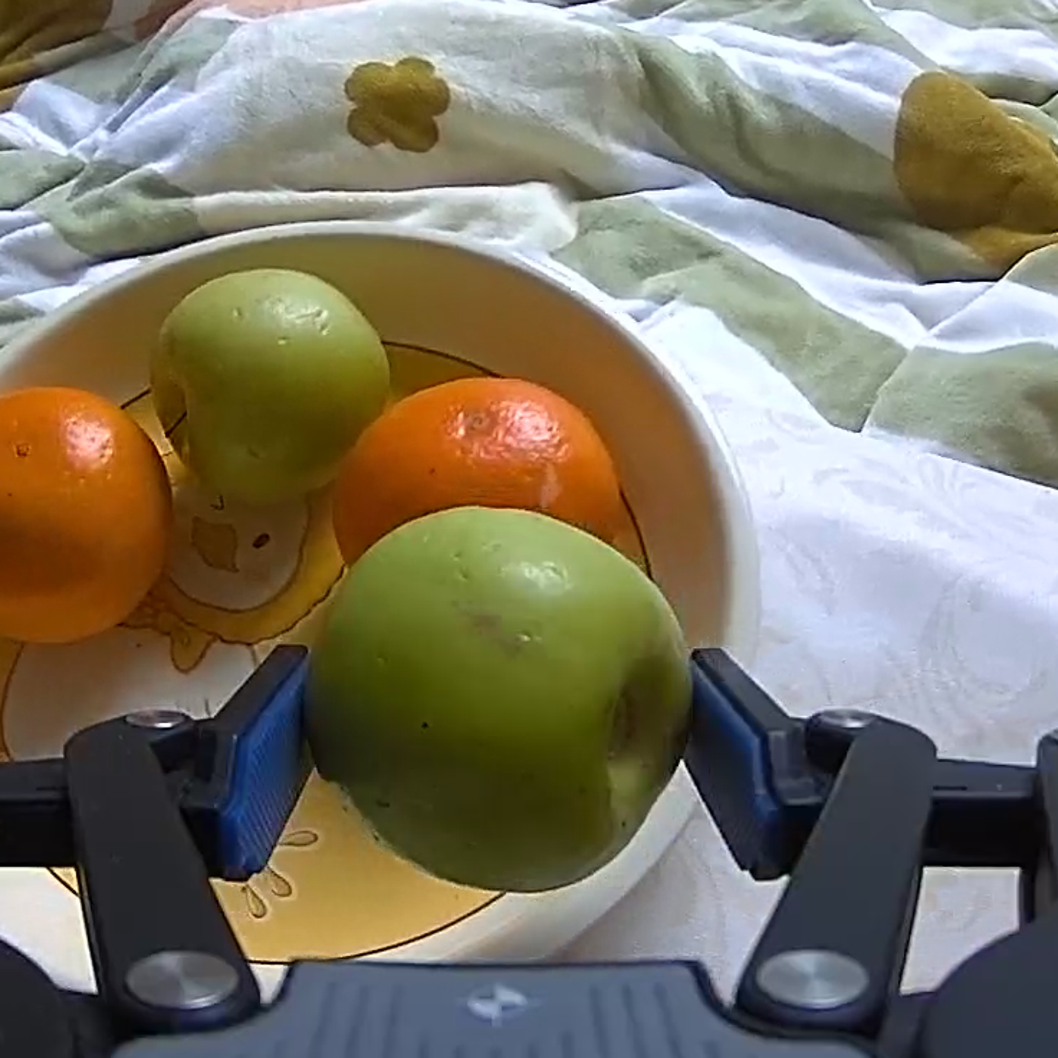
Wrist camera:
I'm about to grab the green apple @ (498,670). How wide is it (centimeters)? 4.3 centimeters
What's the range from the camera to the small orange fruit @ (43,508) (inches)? 7.9 inches
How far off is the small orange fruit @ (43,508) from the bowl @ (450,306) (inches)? 4.3 inches
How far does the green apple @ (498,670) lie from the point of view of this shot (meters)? 0.110 meters
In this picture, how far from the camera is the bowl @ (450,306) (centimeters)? 26.1 centimeters
